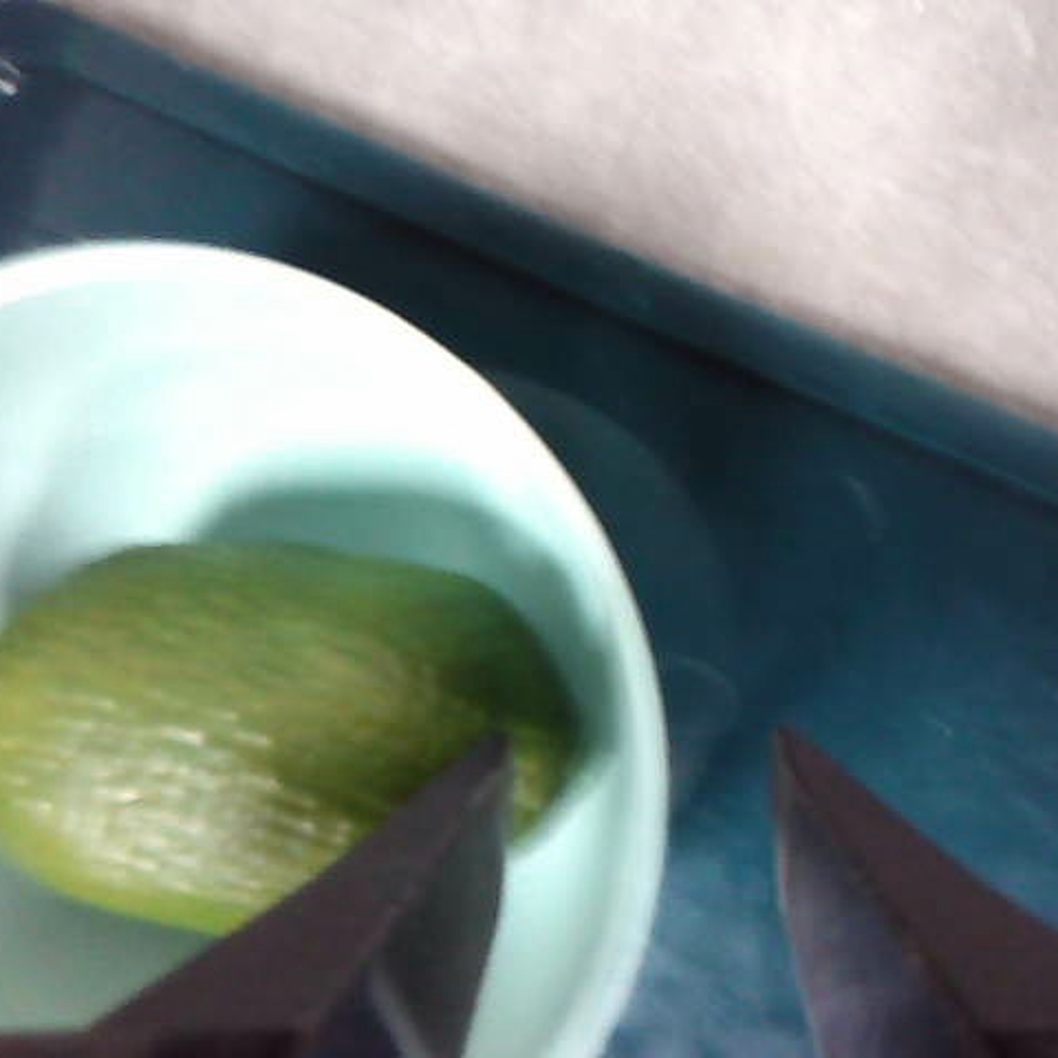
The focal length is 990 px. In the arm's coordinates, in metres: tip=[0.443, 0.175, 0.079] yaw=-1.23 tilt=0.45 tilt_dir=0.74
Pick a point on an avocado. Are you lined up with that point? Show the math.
Avocado: pixel (225, 741)
Spot straight below the gripper: (644, 764)
Gap right in the image ≈ -0.046 m
Gap up in the image ≈ 0.004 m
Image right, in the arm's axes = (cos(yaw), sin(yaw)) = (cos(-1.23), sin(-1.23)) = (0.334, -0.942)
Image up, in the arm's axes = (-sin(yaw), cos(yaw)) = (0.942, 0.334)
Move = gap right × image right + gap up × image up = -0.046 × (0.334, -0.942) + 0.004 × (0.942, 0.334) = (-0.012, 0.045) m
New position = tip + move = (0.443, 0.175) + (-0.012, 0.045) = (0.431, 0.220) m
Distance to move = √((-0.012)² + 0.045²) = 0.047 m
Lined up (within 0.02 m)? 0.047 ≥ 0.02, so no
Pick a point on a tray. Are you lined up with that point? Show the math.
Tray: pixel (973, 640)
Spot straight below the gripper: (644, 764)
Gap right in the image ≈ 0.044 m
Gap up in the image ≈ 0.014 m
Image right, in the arm's axes = (cos(yaw), sin(yaw)) = (cos(-1.23), sin(-1.23)) = (0.334, -0.942)
Image up, in the arm's axes = (-sin(yaw), cos(yaw)) = (0.942, 0.334)
Move = gap right × image right + gap up × image up = 0.044 × (0.334, -0.942) + 0.014 × (0.942, 0.334) = (0.028, -0.037) m
New position = tip + move = (0.443, 0.175) + (0.028, -0.037) = (0.471, 0.138) m
Distance to move = √(0.028² + (-0.037)²) = 0.046 m
Lined up (within 0.02 m)? 0.046 ≥ 0.02, so no
